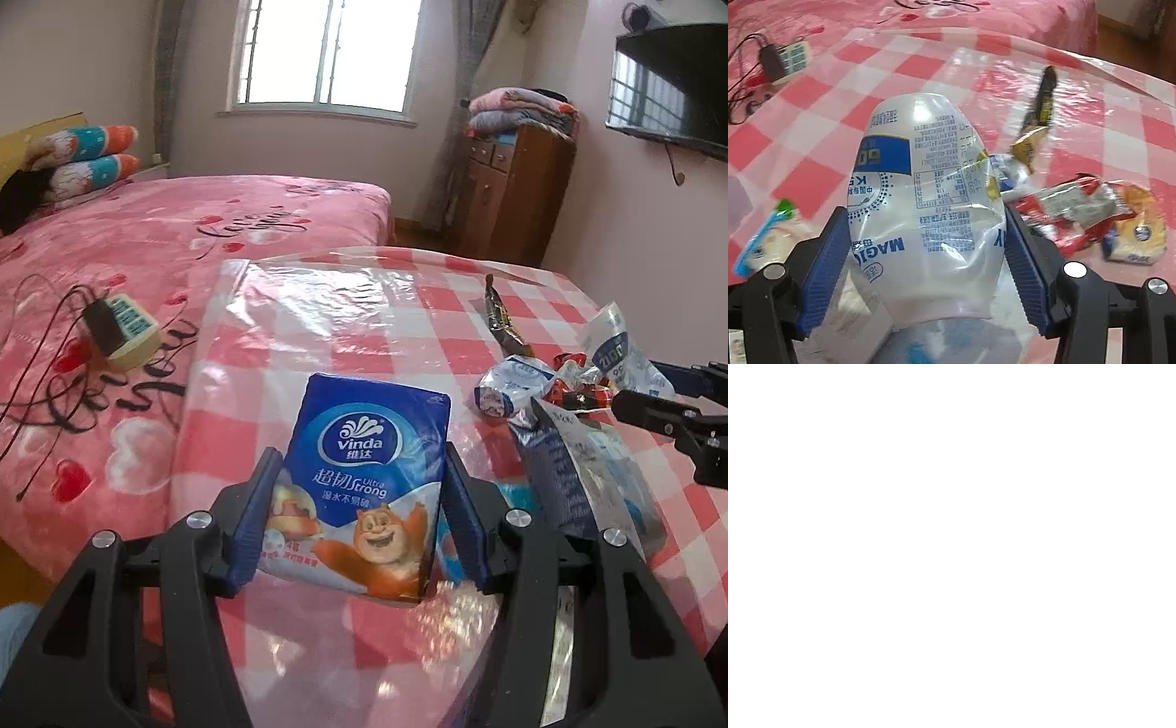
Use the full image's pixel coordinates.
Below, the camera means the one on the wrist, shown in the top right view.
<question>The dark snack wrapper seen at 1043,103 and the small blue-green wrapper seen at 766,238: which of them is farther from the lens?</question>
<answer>dark snack wrapper</answer>
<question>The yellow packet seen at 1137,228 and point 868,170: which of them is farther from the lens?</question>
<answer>yellow packet seen at 1137,228</answer>
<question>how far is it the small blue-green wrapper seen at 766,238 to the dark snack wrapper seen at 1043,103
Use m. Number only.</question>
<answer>0.29</answer>
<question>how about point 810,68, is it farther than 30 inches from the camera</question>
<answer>no</answer>
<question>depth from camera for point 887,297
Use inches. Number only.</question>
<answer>4</answer>
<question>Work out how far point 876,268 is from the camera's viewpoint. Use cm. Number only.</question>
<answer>10</answer>
